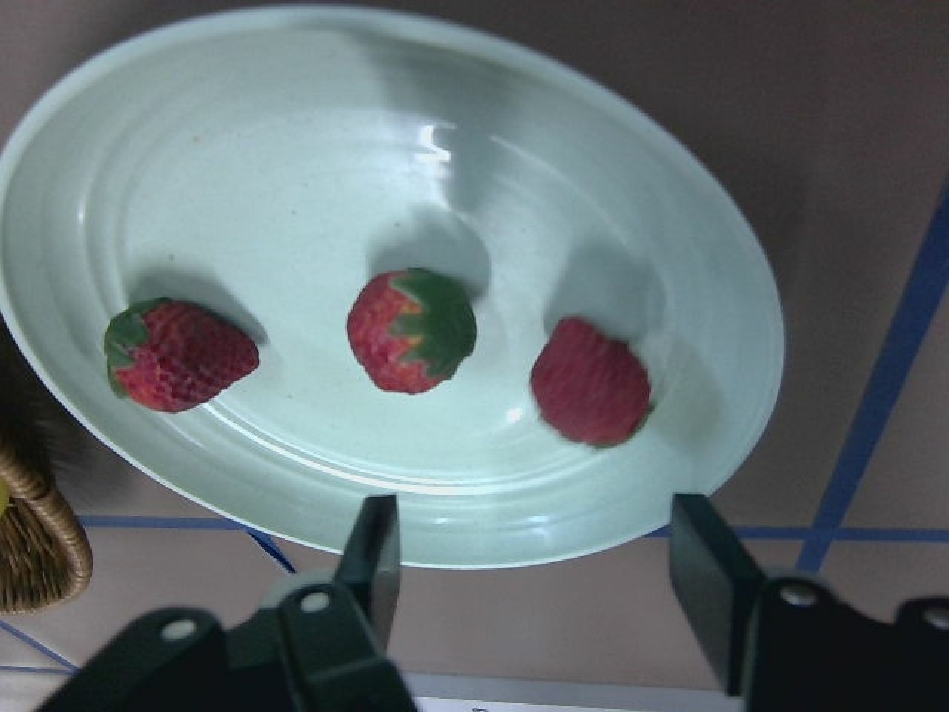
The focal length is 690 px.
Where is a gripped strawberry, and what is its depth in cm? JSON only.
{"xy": [175, 355], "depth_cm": 18.2}
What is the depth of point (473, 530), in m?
0.251
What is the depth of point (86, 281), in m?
0.180
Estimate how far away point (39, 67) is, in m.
0.150
